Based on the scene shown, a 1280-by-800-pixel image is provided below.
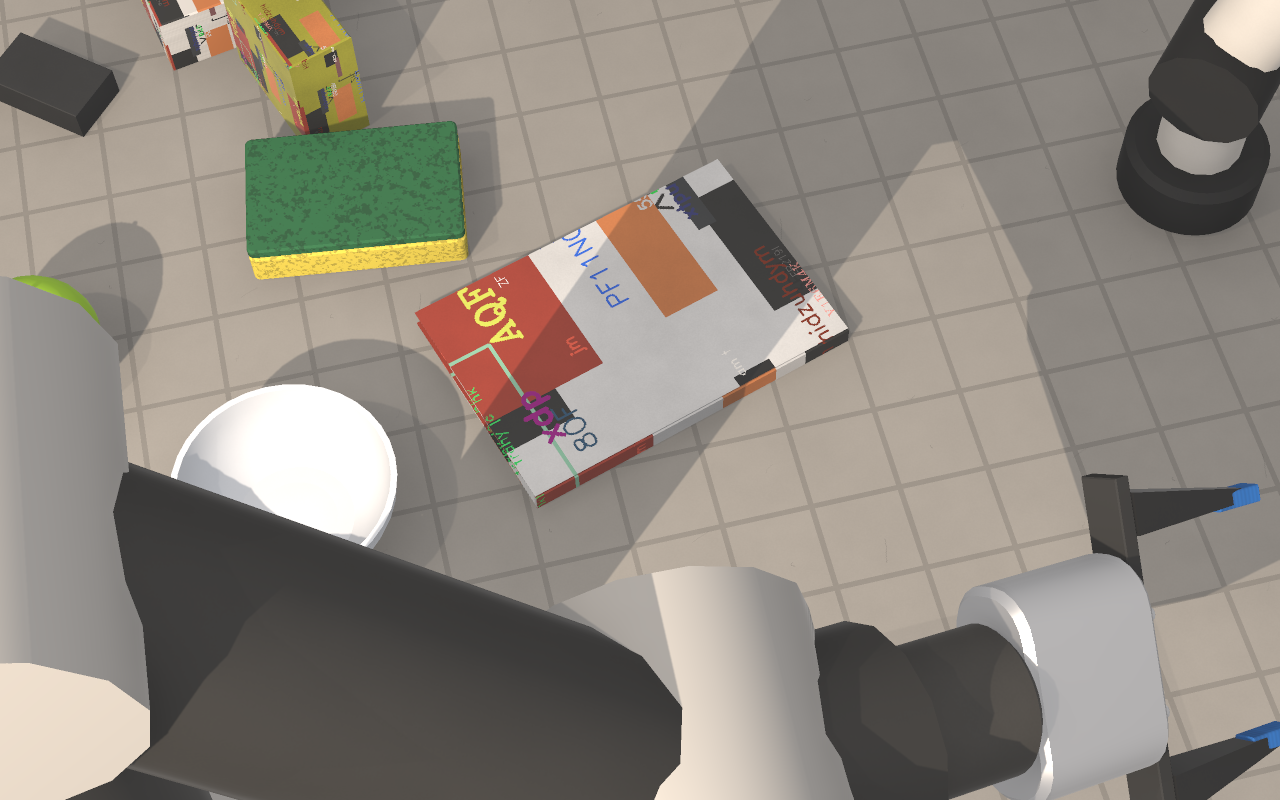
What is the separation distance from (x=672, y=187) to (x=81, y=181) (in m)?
0.308

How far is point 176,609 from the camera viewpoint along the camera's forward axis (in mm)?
549

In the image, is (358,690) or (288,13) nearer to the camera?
(358,690)

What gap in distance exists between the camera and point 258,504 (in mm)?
1028

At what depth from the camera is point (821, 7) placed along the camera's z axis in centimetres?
117.7

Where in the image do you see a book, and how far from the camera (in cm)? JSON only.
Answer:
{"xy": [629, 331], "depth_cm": 106.4}

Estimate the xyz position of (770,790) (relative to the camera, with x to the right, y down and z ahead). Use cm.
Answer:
(3.8, 11.2, 62.3)

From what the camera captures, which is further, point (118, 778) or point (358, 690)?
point (118, 778)

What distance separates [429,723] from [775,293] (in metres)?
0.523

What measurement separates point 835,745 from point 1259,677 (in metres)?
0.395

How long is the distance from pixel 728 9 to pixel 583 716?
646 mm

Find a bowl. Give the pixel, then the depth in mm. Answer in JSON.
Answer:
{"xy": [297, 459], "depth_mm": 1037}

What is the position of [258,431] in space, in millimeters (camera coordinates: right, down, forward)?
(-181, 15, 1029)

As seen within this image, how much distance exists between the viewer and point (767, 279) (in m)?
1.078

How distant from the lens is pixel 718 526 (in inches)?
40.23

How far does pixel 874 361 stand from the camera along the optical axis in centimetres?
106.5

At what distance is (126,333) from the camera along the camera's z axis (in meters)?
1.082

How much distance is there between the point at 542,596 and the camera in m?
1.006
